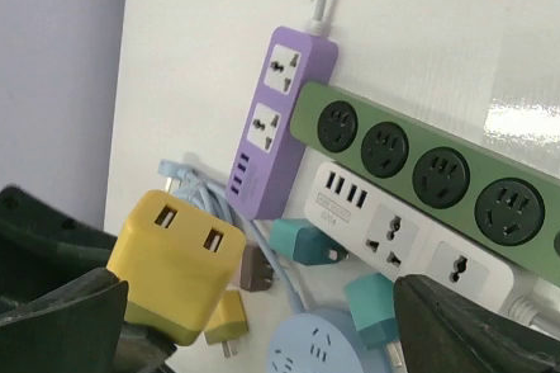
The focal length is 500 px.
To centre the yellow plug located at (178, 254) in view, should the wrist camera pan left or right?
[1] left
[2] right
[1] left
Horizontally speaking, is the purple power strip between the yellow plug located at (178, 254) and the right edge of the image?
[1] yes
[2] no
[1] yes
